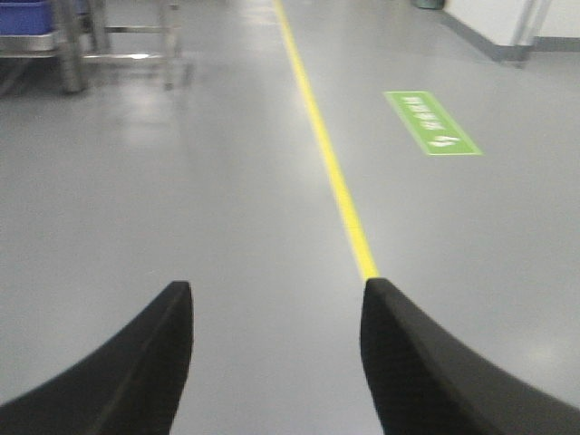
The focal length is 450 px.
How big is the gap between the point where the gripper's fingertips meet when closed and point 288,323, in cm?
124.0

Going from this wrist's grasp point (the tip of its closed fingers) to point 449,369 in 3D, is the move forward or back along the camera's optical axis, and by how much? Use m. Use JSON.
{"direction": "back", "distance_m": 0.043}

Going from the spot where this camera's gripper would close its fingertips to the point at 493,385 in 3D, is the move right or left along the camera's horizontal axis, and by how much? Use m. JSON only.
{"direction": "right", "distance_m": 0.034}

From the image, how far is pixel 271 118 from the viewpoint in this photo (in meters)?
2.43

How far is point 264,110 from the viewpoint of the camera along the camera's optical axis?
2.51 metres

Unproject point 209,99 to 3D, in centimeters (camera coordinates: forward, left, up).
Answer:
(260.5, 41.0, 57.1)

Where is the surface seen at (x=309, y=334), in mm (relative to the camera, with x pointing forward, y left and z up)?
(1281, -83, -393)

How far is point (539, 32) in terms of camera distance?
3.42 meters

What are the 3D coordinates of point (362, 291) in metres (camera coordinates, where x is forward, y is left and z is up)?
(1.426, -0.260, -0.299)

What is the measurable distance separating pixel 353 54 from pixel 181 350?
3.46 meters

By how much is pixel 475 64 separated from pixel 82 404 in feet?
11.96

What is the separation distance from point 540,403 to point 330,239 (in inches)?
61.93

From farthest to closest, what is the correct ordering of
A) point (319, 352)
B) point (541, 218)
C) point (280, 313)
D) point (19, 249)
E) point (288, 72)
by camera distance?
point (288, 72), point (541, 218), point (19, 249), point (280, 313), point (319, 352)

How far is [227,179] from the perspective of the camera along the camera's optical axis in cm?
192.2

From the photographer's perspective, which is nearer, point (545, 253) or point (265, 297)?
point (265, 297)

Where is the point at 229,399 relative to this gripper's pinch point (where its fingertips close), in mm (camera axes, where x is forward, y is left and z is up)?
(997, 126, -471)

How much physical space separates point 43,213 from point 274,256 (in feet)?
2.93

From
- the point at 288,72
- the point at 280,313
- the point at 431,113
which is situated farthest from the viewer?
the point at 288,72

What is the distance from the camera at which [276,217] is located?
67.60 inches

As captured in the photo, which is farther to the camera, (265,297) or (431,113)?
(431,113)

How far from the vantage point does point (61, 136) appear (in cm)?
218.5

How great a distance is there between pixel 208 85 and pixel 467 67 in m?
1.85

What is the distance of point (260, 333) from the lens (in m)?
1.28

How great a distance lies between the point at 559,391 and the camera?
1164 millimetres

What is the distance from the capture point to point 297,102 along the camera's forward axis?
102.35 inches

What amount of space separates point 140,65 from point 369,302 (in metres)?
3.17

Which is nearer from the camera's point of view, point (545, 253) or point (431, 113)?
point (545, 253)
